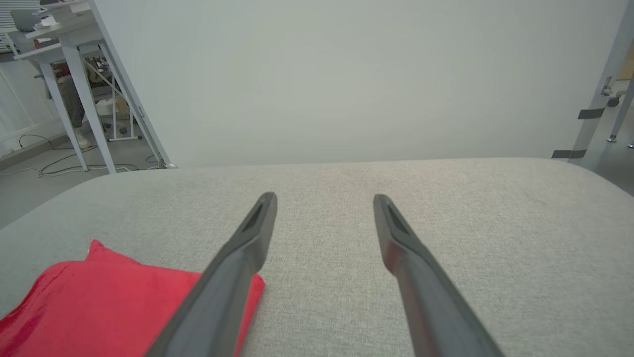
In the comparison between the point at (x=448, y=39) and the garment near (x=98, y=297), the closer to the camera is the garment near (x=98, y=297).
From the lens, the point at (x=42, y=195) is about 1471 mm away.
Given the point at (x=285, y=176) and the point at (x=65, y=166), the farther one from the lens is the point at (x=65, y=166).
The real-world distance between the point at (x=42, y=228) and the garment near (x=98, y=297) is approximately 328 mm.
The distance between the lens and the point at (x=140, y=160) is 1716 mm.
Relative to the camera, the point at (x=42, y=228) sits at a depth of 399 mm.
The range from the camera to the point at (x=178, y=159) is 883 mm.
